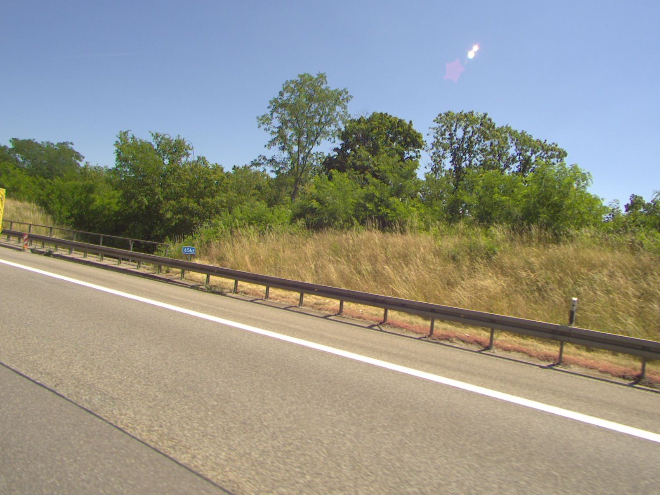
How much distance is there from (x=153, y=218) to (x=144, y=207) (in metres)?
1.40

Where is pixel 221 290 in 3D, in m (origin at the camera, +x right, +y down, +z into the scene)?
(-3.39, 1.30, 12.93)

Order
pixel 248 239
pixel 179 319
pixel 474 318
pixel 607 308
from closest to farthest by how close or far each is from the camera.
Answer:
pixel 179 319 < pixel 474 318 < pixel 607 308 < pixel 248 239

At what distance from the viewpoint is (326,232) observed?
1790 centimetres

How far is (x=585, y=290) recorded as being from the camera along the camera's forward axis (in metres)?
10.6

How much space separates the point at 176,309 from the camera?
9.52 metres

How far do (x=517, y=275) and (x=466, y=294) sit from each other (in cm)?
194

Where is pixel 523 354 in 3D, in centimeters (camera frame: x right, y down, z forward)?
(408, 217, 837)

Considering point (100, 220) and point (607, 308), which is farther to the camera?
point (100, 220)

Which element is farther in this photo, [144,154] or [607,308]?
[144,154]

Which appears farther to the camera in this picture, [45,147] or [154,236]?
[45,147]

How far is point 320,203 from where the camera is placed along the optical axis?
66.7 ft

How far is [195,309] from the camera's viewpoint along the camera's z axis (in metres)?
9.51

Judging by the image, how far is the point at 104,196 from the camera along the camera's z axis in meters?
46.4

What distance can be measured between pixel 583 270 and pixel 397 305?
5647 mm

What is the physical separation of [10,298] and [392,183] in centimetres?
1404

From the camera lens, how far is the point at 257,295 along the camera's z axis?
12811 mm

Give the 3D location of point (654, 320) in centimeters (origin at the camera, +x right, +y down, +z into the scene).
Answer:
(766, 166, 929)

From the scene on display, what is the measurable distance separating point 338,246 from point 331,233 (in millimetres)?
1528

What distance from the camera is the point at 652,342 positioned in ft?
27.9

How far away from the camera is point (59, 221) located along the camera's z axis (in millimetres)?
34863

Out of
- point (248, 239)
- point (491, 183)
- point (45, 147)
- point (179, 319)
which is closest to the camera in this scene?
point (179, 319)

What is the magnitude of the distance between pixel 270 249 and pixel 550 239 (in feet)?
35.5
